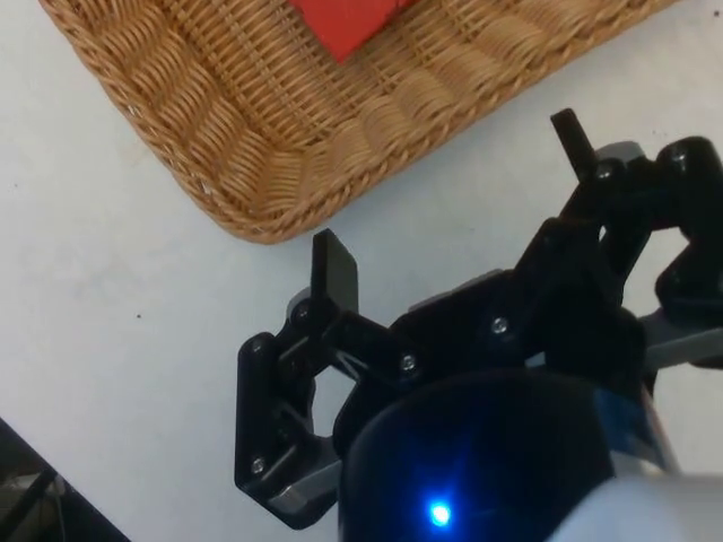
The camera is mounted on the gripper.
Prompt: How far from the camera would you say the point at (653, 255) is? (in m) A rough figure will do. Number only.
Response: 0.40

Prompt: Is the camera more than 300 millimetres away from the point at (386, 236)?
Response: yes

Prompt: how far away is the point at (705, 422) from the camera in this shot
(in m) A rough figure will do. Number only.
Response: 0.45

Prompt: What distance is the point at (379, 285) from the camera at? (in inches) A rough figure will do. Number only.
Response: 17

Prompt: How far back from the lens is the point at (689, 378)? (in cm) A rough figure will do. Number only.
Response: 44

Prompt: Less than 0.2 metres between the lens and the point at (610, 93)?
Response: no

